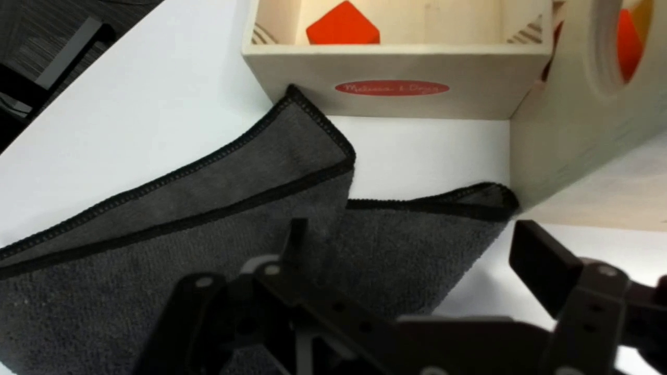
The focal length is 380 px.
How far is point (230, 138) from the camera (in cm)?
23.1
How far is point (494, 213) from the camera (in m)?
0.179
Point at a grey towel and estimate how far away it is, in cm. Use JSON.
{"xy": [215, 245], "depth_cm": 19.8}
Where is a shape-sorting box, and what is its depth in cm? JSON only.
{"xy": [568, 151], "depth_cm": 13.5}
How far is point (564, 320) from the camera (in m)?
0.087
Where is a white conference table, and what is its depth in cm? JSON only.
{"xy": [157, 120], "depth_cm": 24.1}
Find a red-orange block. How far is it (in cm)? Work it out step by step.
Pixel: (344, 26)
Edges: (313, 23), (371, 22)
Size in the image = sqrt((371 - 313)^2 + (23 - 22)^2) = 58 px
Physical size ≈ 3.1 cm
Depth = focal length * physical size / size in the image = 380 * 3.1 / 58 = 20.3 cm
